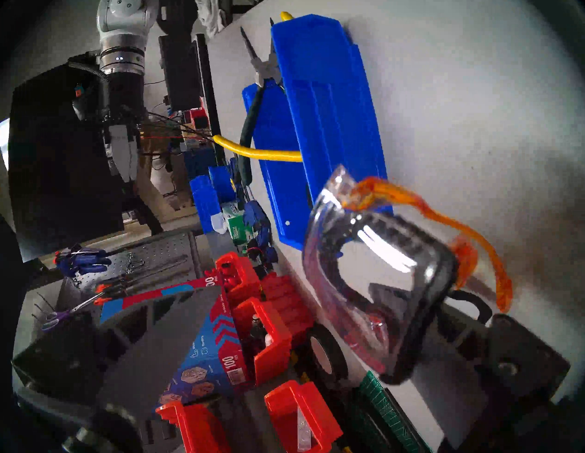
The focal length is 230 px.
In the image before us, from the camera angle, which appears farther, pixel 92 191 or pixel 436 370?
pixel 92 191

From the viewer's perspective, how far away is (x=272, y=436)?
36.1 cm

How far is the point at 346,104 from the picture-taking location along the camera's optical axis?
0.17m

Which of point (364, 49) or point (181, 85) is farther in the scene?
point (181, 85)

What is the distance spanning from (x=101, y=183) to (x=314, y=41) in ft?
2.33

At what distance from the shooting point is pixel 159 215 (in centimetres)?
107.5

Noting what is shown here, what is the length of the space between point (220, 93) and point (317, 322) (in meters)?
0.69

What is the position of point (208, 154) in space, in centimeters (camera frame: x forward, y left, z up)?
(101.5, 38.9, 33.2)

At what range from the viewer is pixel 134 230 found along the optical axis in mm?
1023

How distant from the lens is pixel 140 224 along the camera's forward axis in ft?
3.27

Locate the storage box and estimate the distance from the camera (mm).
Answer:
[329,110], 162 mm

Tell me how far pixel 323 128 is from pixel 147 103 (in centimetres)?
252.9

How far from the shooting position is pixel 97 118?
0.29 m

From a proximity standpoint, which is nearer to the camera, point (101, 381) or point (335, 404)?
point (101, 381)

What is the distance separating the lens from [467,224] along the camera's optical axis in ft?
0.44

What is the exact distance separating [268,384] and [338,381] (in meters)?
0.14

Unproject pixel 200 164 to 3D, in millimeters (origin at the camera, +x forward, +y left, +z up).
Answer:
(1016, 425, 289)

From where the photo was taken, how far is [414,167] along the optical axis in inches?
6.32
